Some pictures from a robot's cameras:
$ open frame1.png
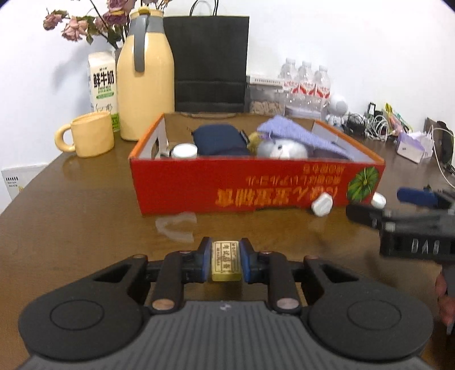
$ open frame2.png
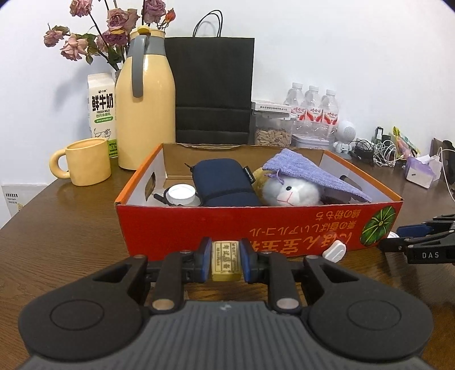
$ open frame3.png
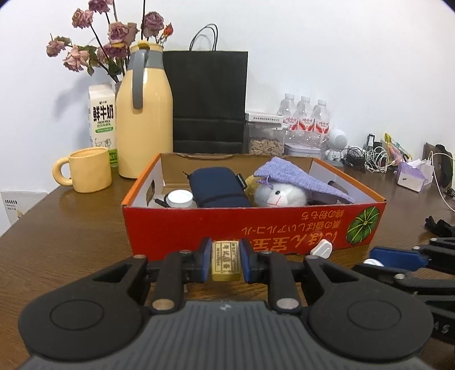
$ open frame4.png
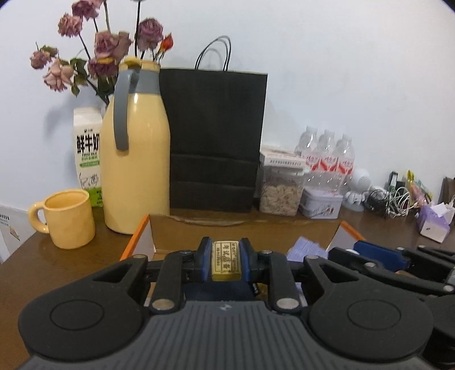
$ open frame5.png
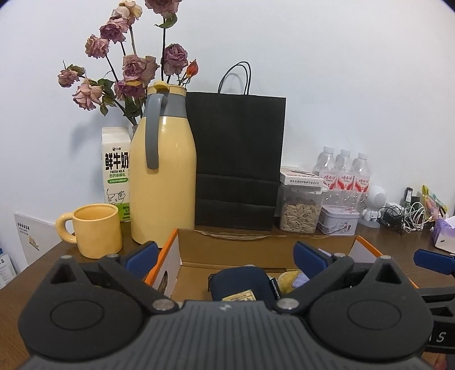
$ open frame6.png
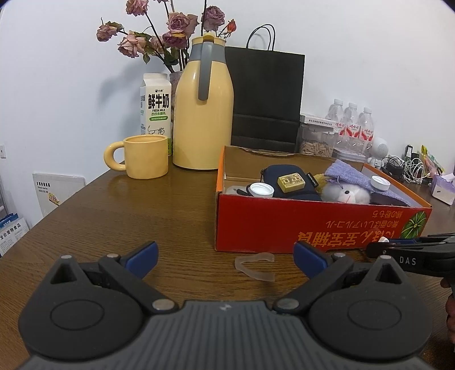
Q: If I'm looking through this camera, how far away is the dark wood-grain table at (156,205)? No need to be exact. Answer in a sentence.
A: In camera coordinates, the dark wood-grain table at (156,205) has a depth of 12 inches.
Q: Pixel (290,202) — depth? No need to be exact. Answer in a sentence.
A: The camera is separated from pixel (290,202) by 8 inches.
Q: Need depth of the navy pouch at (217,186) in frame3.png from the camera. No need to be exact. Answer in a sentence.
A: The navy pouch at (217,186) in frame3.png is at a depth of 11 inches.
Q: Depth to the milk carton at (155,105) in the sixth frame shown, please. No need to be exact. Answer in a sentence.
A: The milk carton at (155,105) in the sixth frame shown lies at roughly 20 inches from the camera.
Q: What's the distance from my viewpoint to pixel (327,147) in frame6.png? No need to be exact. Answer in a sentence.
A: From where the picture was taken, pixel (327,147) in frame6.png is about 22 inches away.
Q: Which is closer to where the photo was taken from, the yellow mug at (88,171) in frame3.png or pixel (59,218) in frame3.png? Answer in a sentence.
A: Of the two, the yellow mug at (88,171) in frame3.png and pixel (59,218) in frame3.png, the one nearest the camera is pixel (59,218) in frame3.png.
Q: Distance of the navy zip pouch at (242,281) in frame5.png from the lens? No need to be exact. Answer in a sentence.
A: From the lens, the navy zip pouch at (242,281) in frame5.png is about 9 inches away.
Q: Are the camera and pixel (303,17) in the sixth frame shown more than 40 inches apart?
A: no
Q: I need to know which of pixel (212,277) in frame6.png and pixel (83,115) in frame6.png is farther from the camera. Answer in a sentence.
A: When pixel (212,277) in frame6.png and pixel (83,115) in frame6.png are compared by camera distance, the farther is pixel (83,115) in frame6.png.
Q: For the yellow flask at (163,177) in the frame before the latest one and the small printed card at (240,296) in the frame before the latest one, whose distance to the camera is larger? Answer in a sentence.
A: Of the yellow flask at (163,177) in the frame before the latest one and the small printed card at (240,296) in the frame before the latest one, the camera is farther from the yellow flask.
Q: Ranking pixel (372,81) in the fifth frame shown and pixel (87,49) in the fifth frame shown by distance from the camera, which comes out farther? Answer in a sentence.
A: Measured from the camera, the farther of pixel (372,81) in the fifth frame shown and pixel (87,49) in the fifth frame shown is pixel (372,81) in the fifth frame shown.
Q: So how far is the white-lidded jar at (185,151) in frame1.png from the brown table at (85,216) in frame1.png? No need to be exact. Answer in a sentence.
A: Taking depth into account, the white-lidded jar at (185,151) in frame1.png and the brown table at (85,216) in frame1.png are 6 inches apart.
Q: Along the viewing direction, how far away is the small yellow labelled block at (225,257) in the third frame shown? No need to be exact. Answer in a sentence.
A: The small yellow labelled block at (225,257) in the third frame shown sits 5 inches from the camera.
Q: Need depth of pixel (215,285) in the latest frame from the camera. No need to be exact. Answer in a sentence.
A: Measured from the camera, pixel (215,285) in the latest frame is 7 inches away.
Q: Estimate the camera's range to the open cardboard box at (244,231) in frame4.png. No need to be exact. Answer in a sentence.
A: The distance between the lens and the open cardboard box at (244,231) in frame4.png is 13 inches.
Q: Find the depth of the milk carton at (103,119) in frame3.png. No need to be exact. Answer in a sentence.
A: The z-distance from the camera to the milk carton at (103,119) in frame3.png is 18 inches.
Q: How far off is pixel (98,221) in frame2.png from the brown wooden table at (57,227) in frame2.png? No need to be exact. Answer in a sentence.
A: The 3D distance between the brown wooden table at (57,227) in frame2.png and pixel (98,221) in frame2.png comes to 3 inches.
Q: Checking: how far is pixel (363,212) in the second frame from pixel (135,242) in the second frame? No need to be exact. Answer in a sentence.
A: A straight line from pixel (363,212) in the second frame to pixel (135,242) in the second frame would be 9 inches long.
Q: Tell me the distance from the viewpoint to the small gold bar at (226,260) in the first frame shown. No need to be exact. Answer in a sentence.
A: The estimated depth of the small gold bar at (226,260) in the first frame shown from the camera is 5 inches.
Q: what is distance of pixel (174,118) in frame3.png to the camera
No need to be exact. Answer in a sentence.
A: The depth of pixel (174,118) in frame3.png is 22 inches.
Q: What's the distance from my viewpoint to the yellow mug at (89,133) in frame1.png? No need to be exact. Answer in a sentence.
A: Looking through the camera, the yellow mug at (89,133) in frame1.png is about 14 inches away.
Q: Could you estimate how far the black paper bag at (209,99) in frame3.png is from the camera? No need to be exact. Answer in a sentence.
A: The range from the camera to the black paper bag at (209,99) in frame3.png is 21 inches.
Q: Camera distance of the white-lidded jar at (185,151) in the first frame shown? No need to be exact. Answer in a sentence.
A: The white-lidded jar at (185,151) in the first frame shown lies at roughly 10 inches from the camera.
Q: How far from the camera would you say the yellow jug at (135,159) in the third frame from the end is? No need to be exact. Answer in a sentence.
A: The distance between the lens and the yellow jug at (135,159) in the third frame from the end is 13 inches.
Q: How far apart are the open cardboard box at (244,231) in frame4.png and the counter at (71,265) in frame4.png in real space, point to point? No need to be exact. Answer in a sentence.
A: As the crow flies, the open cardboard box at (244,231) in frame4.png to the counter at (71,265) in frame4.png is 11 inches.
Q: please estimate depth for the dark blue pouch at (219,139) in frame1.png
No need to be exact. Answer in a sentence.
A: By my estimate, the dark blue pouch at (219,139) in frame1.png is 11 inches from the camera.
